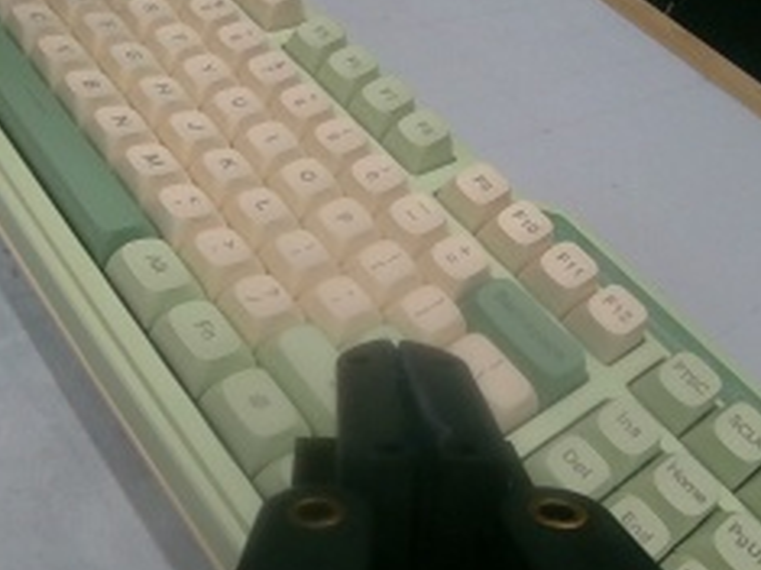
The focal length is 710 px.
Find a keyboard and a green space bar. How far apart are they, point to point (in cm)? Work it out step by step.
Keyboard: pixel (257, 218), depth ≈ 19.4 cm
Green space bar: pixel (98, 208), depth ≈ 18.5 cm
Offset in the image plane ≈ 4.1 cm
Depth offset = 19.4 − 18.5 = 0.9 cm
Total distance = √(offset in the image plane² + depth offset²) = √(4.1² + 0.9²) = 4.2 cm
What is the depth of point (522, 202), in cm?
21.3
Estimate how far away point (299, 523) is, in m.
0.07
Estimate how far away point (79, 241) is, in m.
0.19
